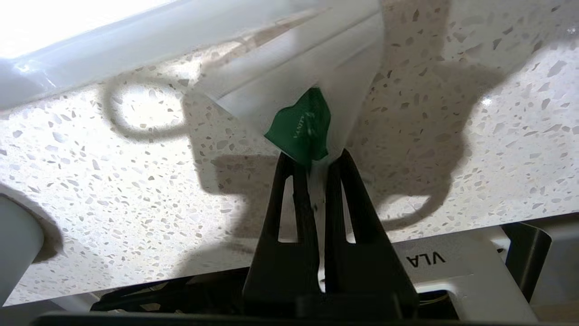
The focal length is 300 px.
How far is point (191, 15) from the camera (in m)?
0.093
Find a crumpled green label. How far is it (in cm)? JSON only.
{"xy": [301, 126], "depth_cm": 10.9}
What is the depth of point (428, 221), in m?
0.157
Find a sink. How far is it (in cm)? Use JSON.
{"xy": [113, 45], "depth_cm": 9.9}
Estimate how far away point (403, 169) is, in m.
0.133
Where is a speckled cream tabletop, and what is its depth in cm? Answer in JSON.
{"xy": [113, 189], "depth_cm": 14.2}
